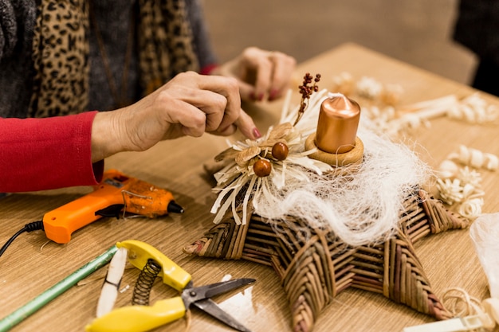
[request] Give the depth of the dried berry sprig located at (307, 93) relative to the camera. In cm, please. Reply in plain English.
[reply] I'd say 65.9 centimetres.
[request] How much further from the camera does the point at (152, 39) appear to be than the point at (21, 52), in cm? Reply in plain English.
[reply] The point at (152, 39) is 14.5 centimetres farther back.
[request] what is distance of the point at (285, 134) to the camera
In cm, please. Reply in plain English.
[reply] Close to 67.7 centimetres.
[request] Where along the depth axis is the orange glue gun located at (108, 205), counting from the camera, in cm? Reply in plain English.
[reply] The orange glue gun located at (108, 205) sits about 70.0 centimetres away.
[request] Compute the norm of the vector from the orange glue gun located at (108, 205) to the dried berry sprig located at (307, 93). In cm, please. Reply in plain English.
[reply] I get 21.4 centimetres.
